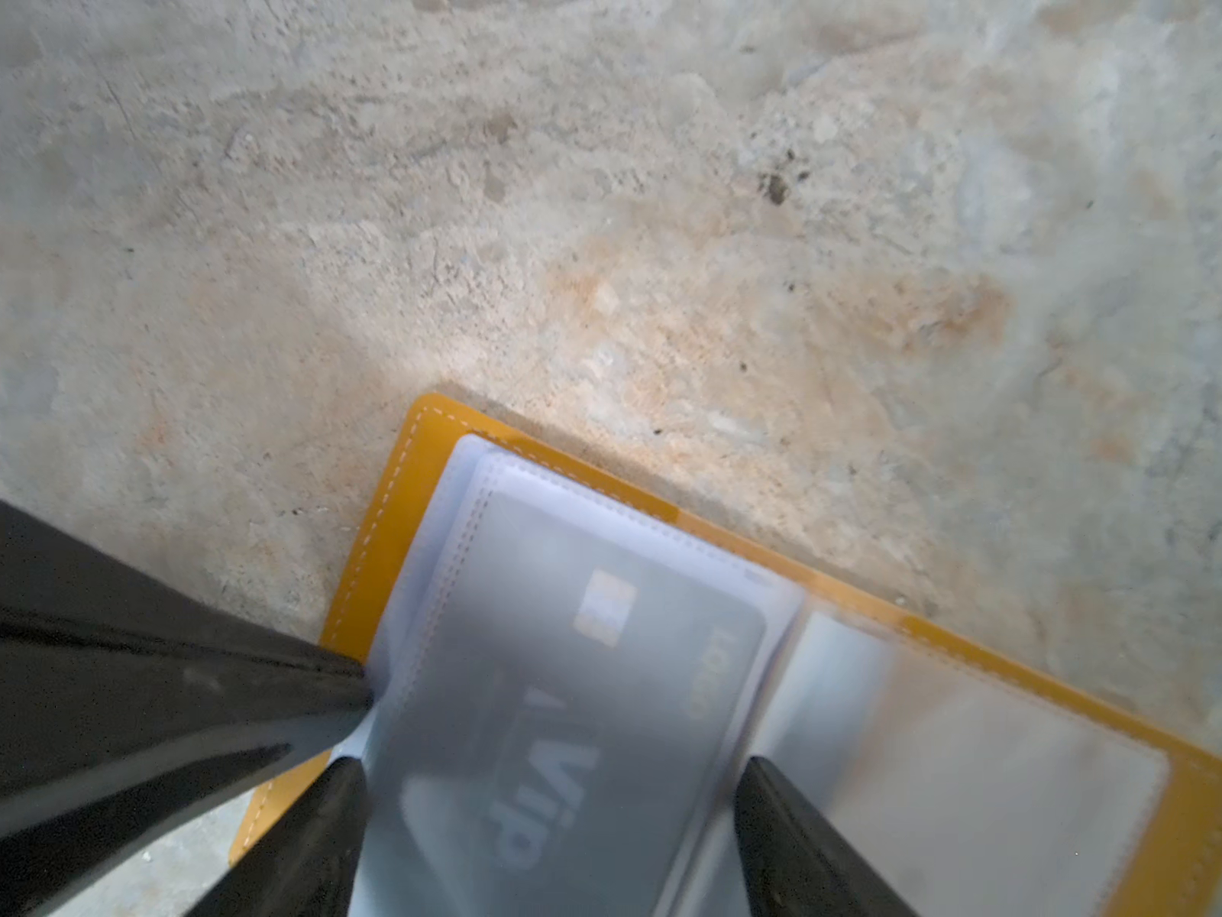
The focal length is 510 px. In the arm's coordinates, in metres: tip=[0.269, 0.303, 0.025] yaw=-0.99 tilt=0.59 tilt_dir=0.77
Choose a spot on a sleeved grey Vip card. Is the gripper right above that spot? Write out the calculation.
Sleeved grey Vip card: at (550, 636)
Going straight down, the gripper lands at: (536, 785)
Gap right in the image ≈ 0.003 m
Gap up in the image ≈ 0.025 m
Image right, in the arm's axes = (cos(yaw), sin(yaw)) = (cos(-0.99), sin(-0.99)) = (0.549, -0.836)
Image up, in the arm's axes = (-sin(yaw), cos(yaw)) = (0.836, 0.549)
Move = gap right × image right + gap up × image up = 0.003 × (0.549, -0.836) + 0.025 × (0.836, 0.549) = (0.023, 0.011) m
New position = tip + move = (0.269, 0.303) + (0.023, 0.011) = (0.292, 0.314) m
Distance to move = √(0.023² + 0.011²) = 0.025 m
Lined up (within 0.02 m)? 0.025 ≥ 0.02, so no
